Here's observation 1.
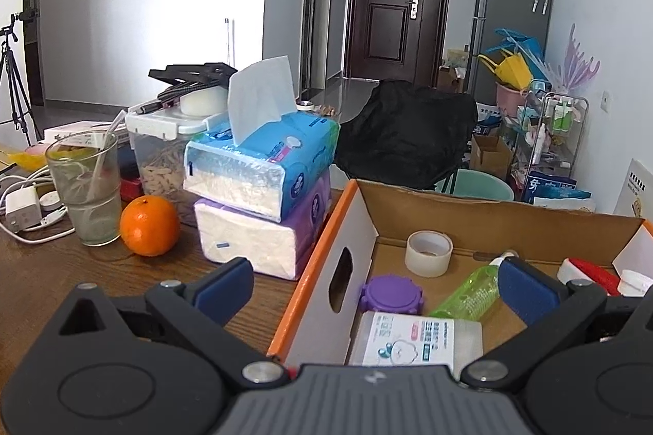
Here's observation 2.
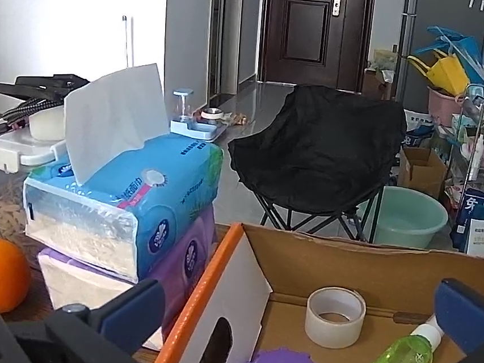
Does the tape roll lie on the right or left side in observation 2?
right
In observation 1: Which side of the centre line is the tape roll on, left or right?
right
